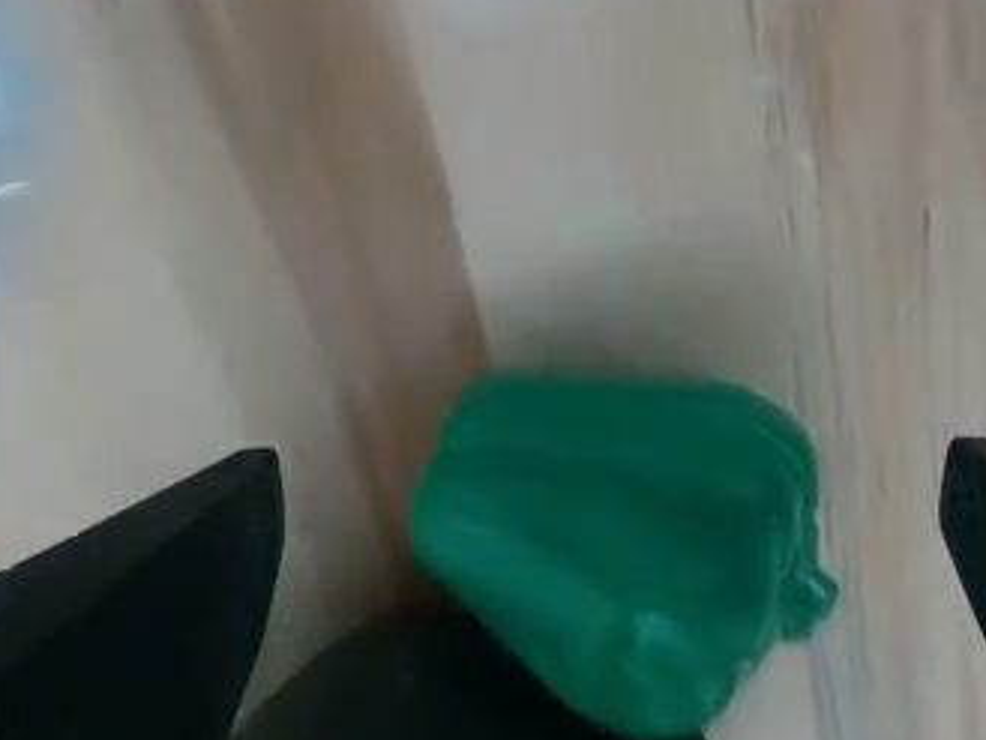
**Question:** To point directly at the dark green toy vegetable located at 615,555, which way does the arm need to shift in the wrist camera view, upward or downward?
**Answer:** down

